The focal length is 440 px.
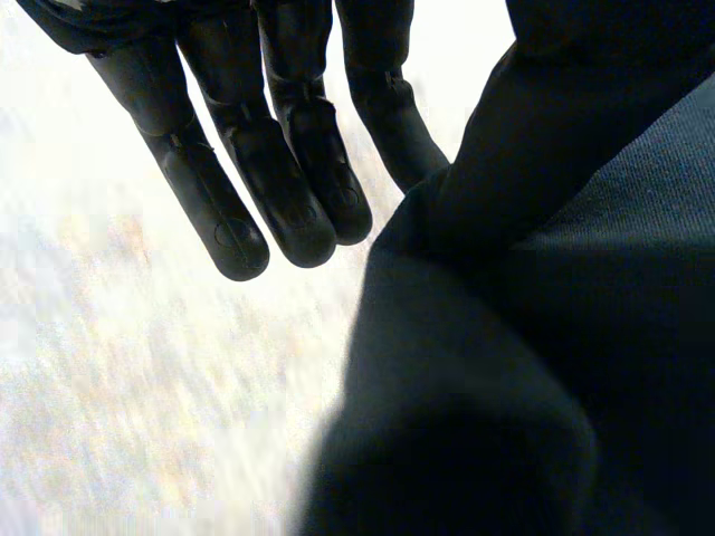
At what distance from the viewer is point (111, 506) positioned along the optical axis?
42.6cm

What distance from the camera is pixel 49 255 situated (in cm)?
45.1

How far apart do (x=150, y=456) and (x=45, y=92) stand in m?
0.408

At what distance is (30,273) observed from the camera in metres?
0.444

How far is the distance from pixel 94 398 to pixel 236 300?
168 millimetres

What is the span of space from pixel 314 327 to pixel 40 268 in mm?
289

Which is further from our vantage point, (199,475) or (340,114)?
(340,114)

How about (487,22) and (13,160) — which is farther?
(487,22)

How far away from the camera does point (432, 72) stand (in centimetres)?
59.8

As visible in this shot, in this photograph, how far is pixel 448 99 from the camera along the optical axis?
0.596 metres

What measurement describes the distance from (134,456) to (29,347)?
150mm

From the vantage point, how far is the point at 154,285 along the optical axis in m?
0.469

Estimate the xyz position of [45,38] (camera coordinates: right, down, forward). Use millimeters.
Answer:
(-352, -262, 489)

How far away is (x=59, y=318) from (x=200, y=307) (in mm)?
137

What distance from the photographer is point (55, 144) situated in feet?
1.542

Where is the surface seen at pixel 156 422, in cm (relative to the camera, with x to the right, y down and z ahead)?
(-20.7, 15.5, 44.7)

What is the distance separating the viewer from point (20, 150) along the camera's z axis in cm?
46.1

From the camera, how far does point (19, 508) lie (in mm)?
409

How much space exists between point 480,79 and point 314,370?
0.457 metres

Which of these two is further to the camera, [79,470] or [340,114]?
[340,114]

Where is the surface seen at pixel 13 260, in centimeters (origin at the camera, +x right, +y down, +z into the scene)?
(-35.1, -1.1, 44.2)
